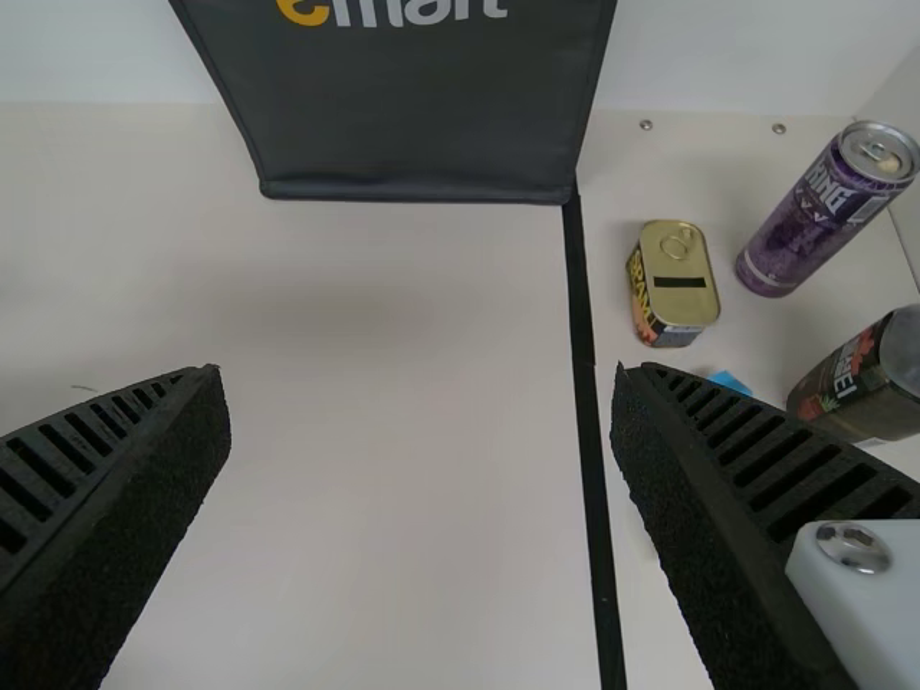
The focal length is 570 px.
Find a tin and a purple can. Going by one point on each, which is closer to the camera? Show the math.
Tin: pixel (676, 295), depth ≈ 45.1 cm
Purple can: pixel (870, 161), depth ≈ 37.8 cm
Comparison: 37.8 < 45.1
Closer: purple can
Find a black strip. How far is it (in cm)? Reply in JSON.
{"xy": [580, 295], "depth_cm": 50.3}
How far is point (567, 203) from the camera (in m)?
0.546
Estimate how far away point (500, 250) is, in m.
0.522
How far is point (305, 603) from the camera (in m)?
0.394
